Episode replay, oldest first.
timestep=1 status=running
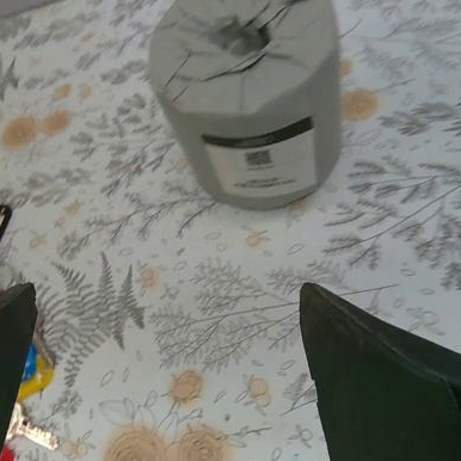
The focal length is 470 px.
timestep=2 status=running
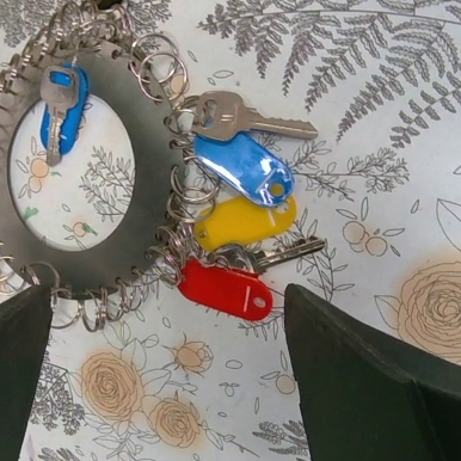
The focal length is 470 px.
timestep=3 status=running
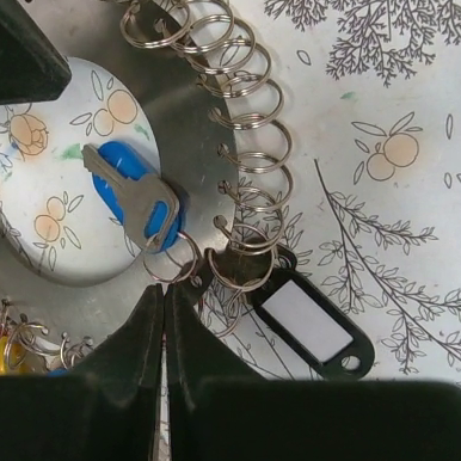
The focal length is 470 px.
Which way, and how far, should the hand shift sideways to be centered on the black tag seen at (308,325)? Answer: Right: 5.0 cm.
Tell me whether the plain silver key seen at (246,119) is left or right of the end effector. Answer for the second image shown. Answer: Right.
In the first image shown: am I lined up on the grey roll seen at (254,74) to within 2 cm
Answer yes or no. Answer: No.
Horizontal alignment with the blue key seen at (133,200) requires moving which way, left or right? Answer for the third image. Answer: Left.
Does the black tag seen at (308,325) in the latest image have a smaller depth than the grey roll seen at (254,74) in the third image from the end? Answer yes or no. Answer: Yes.
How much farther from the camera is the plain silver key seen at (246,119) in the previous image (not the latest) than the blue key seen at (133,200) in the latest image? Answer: 3.5 cm.
